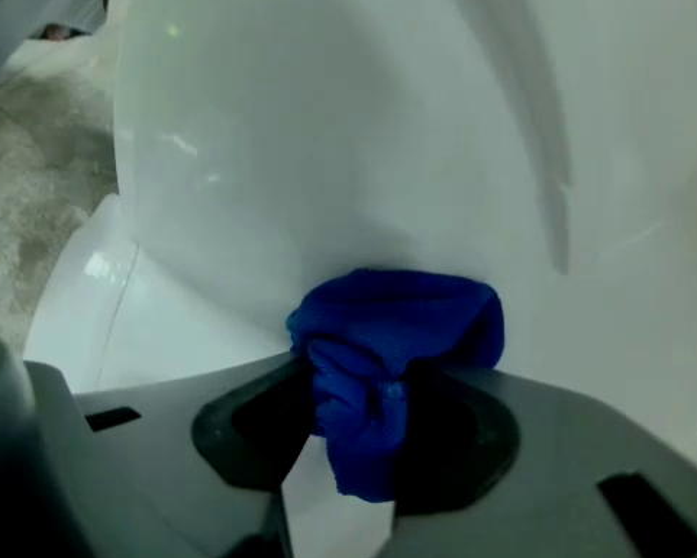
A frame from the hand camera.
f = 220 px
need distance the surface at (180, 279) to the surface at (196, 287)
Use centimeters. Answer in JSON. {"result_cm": 0.8}
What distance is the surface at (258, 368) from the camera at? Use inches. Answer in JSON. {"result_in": 3.2}
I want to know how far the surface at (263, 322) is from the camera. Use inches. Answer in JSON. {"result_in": 3.6}
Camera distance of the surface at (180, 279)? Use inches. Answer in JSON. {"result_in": 3.3}
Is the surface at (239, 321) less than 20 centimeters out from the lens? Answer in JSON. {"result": true}
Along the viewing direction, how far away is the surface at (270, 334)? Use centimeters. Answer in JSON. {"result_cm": 9.3}
